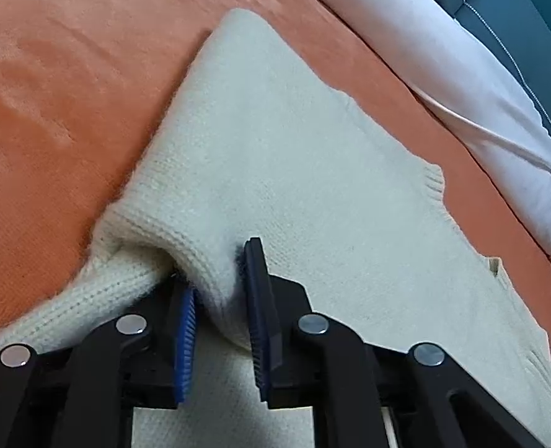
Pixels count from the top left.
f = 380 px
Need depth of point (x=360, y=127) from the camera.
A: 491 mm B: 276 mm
B

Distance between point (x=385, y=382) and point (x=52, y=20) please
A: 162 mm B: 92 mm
A

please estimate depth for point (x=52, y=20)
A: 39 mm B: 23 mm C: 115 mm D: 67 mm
C

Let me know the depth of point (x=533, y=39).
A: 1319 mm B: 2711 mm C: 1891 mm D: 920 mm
A

